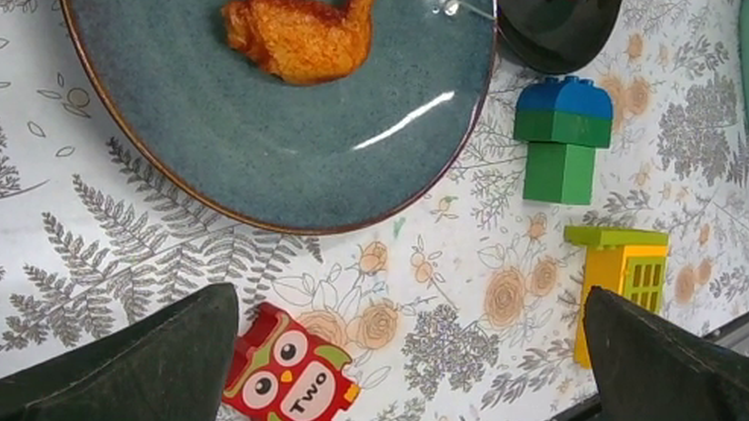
- Which direction, right or left, gets the owl block near x=287, y=383 over to the black dish near x=555, y=32?
- right
- Getting the owl block near x=287, y=383 to the blue-and-green block near x=558, y=169 means moving it which way on screen, right or left?
- right
- Is the blue-and-green block near x=558, y=169 less than 2.4 cm wide from edge to edge?
- nope
- Please state whether the black dish near x=555, y=32 is down or up from the blue-and-green block near x=558, y=169 in the image frame.
- up
- Picture-wise, does getting the black dish near x=555, y=32 to the owl block near x=287, y=383 require moving it down or up?
- down
